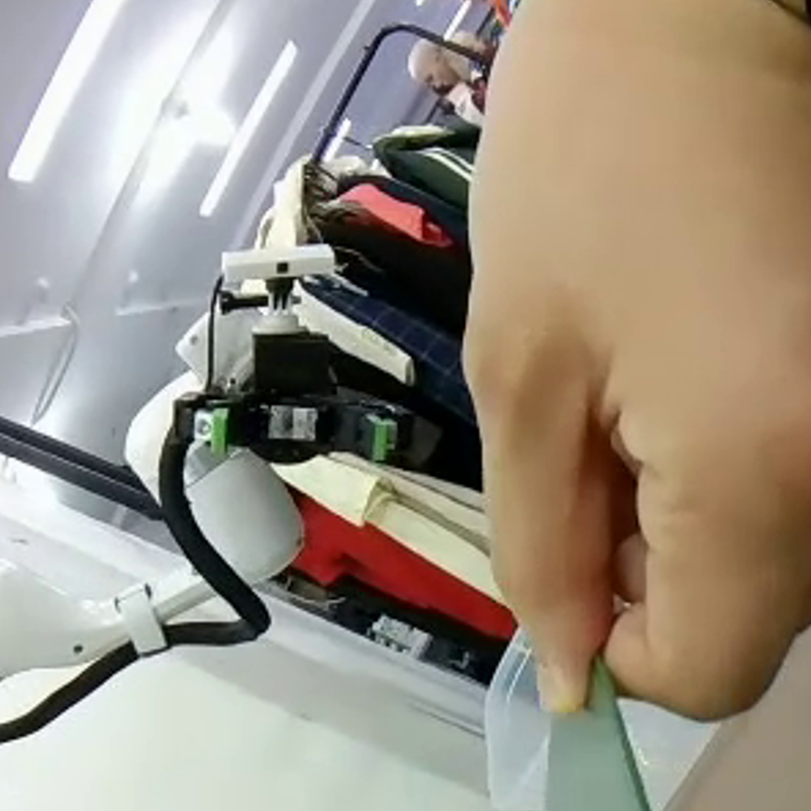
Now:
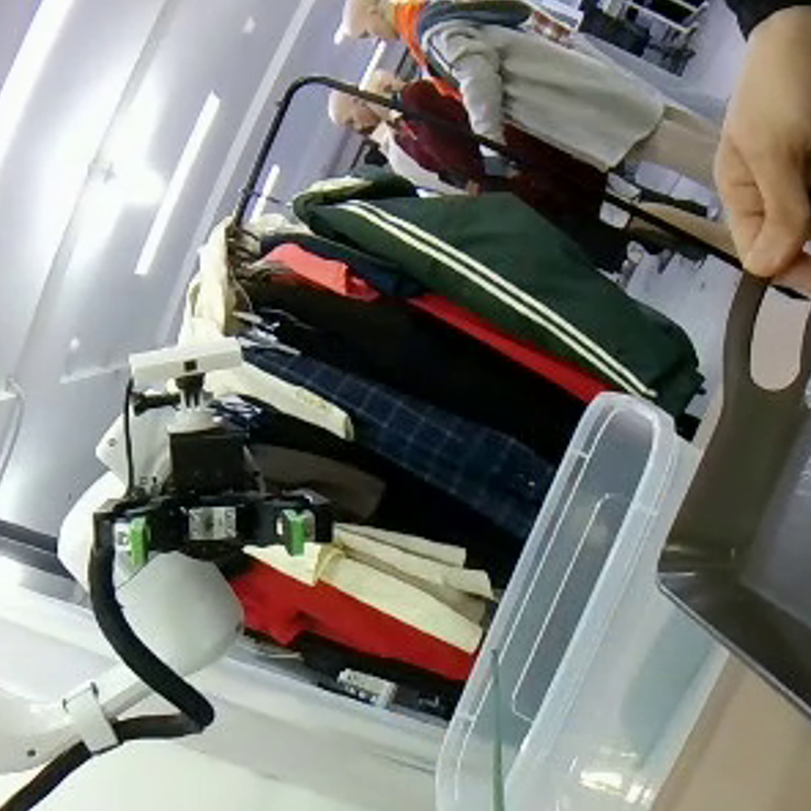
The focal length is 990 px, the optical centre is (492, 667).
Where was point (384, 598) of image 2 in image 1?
[431, 546]
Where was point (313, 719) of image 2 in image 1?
[345, 662]
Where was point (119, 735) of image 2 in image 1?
[169, 639]
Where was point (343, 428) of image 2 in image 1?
[405, 372]
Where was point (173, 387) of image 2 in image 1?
[263, 288]
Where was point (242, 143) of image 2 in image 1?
[318, 92]
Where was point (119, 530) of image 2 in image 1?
[200, 418]
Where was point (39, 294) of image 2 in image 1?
[103, 224]
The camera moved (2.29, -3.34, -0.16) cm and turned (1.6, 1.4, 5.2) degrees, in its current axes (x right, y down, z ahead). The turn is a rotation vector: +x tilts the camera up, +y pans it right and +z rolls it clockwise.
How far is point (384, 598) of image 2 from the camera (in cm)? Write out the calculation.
In image 1: (431, 546)
Lens distortion: small
With the camera's turn undone = (431, 546) rotated by (-1.6, -1.4, -5.2) degrees = (397, 581)
Disparity in y = 581 - 598 = -17 px
Pixels from centre = 581 - 667 = -86 px
Depth = (focal length × move down - pixels from centre × move ahead) / disparity = (990 × (-3.34) - (-86) × (-0.16)) / (-17) = (-3306.6 - 13.76) / (-17) = -3320.36 / (-17) = 195.3 cm
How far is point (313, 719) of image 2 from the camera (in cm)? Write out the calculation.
In image 1: (345, 662)
Lens distortion: small
With the camera's turn undone = (345, 662) rotated by (-1.6, -1.4, -5.2) degrees = (322, 704)
Disparity in y = 704 - 719 = -15 px
Pixels from centre = 704 - 667 = 37 px
Depth = (focal length × move down - pixels from centre × move ahead) / disparity = (990 × (-3.34) - 37 × (-0.16)) / (-15) = (-3306.6 - (-5.92)) / (-15) = -3300.68 / (-15) = 220.0 cm
